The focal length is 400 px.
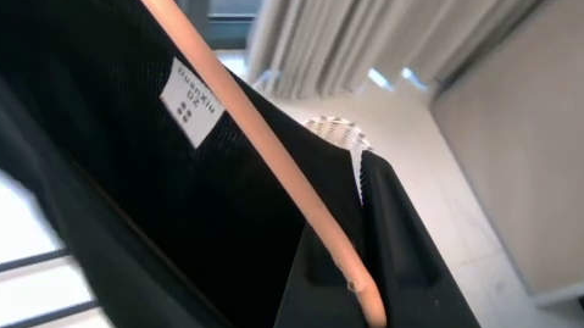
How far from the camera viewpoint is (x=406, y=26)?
1.286m

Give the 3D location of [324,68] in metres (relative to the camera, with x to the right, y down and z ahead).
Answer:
(0.115, -0.323, 1.342)

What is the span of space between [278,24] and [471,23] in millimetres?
681

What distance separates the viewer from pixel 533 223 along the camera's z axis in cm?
126.6

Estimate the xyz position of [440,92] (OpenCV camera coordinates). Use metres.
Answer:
(0.605, -0.292, 1.561)

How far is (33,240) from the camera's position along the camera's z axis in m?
0.994

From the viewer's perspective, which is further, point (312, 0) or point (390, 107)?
point (390, 107)

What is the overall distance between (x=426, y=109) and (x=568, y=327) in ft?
3.140

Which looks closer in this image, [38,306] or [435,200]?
[38,306]

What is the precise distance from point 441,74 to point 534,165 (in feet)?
1.700

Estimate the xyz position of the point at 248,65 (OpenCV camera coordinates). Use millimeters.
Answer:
(-141, -326, 1324)

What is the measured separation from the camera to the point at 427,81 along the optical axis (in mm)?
1554

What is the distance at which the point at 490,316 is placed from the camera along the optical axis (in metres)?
1.250

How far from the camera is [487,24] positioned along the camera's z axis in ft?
4.432

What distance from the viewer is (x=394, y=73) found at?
1483 millimetres

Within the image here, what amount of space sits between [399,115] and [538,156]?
0.507 m

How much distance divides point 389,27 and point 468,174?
64.0 cm

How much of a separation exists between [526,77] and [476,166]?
358mm

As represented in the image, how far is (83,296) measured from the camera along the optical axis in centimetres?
96.9

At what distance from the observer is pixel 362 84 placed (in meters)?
1.459

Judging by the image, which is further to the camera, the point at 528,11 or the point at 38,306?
the point at 528,11
